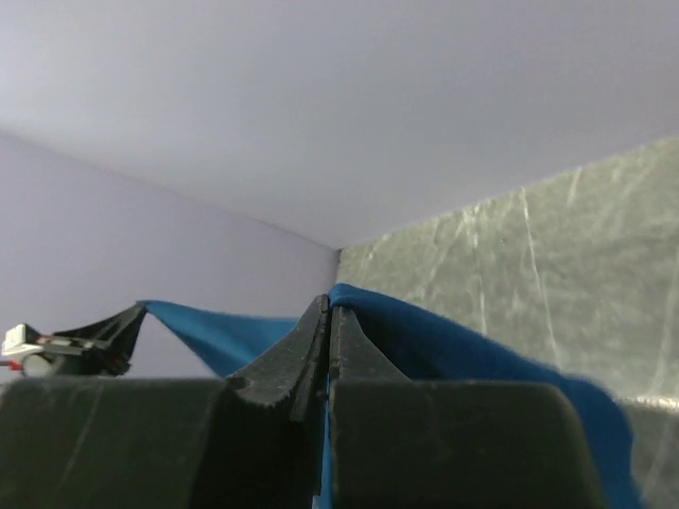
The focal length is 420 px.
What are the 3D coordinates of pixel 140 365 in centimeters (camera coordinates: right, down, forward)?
(-41.8, 22.8, 83.5)

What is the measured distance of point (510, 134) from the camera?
0.555 meters

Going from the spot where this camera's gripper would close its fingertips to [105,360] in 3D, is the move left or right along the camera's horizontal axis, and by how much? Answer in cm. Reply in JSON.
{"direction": "left", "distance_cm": 31.7}

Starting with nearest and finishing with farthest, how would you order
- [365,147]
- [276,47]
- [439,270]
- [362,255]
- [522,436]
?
[522,436]
[276,47]
[365,147]
[439,270]
[362,255]

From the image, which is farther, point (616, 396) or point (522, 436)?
point (616, 396)

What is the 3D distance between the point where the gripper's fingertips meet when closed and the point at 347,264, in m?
0.907

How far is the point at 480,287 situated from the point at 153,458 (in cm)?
69.2

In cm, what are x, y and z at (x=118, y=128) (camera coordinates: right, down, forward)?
(-38.6, -20.8, 69.3)

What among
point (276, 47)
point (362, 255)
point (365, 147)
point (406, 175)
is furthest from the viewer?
point (362, 255)

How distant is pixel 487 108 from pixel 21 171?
822 mm

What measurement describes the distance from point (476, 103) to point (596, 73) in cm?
12.8

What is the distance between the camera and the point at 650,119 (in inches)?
19.15

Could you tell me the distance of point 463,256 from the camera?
0.735 meters

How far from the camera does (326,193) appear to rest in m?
0.819

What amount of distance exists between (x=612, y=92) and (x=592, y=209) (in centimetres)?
16.2

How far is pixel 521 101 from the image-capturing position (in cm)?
49.3

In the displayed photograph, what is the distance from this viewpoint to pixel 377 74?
0.489 m

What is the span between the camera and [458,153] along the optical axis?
0.615 meters

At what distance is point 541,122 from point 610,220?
15.6 cm

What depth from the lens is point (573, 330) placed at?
1.751 ft

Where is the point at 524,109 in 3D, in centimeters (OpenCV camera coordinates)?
(21.6, -17.5, 50.7)

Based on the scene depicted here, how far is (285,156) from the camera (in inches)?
27.70

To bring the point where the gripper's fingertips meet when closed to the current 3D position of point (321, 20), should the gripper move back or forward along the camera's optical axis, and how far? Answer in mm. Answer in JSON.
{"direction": "forward", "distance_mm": 277}

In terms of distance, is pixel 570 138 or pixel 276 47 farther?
pixel 570 138

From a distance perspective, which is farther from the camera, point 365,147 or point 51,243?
point 51,243

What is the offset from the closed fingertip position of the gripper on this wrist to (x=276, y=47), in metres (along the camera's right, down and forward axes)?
(-0.076, -0.252, 0.322)

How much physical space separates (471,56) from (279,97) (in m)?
0.250
